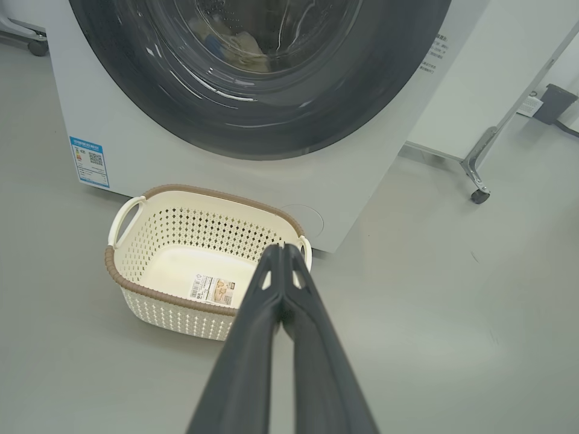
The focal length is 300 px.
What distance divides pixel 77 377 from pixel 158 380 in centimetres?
10.7

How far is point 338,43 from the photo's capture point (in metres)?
0.37

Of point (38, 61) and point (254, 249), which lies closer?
point (254, 249)

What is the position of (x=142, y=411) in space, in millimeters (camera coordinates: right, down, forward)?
(-196, 262, 385)

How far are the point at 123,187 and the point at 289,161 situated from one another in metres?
0.34

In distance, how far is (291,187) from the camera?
53.5 cm

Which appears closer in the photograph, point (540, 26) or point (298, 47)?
point (298, 47)

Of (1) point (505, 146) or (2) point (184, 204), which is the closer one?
(2) point (184, 204)

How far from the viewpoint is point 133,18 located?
1.181 ft

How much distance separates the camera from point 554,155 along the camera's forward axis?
1.85 m

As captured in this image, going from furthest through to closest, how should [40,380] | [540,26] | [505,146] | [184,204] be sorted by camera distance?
[505,146] > [540,26] > [184,204] > [40,380]

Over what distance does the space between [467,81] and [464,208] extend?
0.42 metres

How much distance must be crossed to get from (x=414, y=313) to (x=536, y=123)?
263.9 centimetres

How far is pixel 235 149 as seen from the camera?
0.45 metres

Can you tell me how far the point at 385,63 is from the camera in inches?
14.09

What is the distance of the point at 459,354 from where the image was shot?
0.59 metres

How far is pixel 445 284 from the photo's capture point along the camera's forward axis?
2.378ft

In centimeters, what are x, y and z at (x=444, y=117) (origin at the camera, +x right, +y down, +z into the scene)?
(55.6, -35.6, 104.5)

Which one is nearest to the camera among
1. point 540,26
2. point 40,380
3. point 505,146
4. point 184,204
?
point 40,380

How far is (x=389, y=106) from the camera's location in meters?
0.42

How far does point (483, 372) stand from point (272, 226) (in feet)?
1.66

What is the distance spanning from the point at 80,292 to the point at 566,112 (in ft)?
12.07

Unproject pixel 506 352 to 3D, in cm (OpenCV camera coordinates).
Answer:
(46.4, 29.1, 62.7)
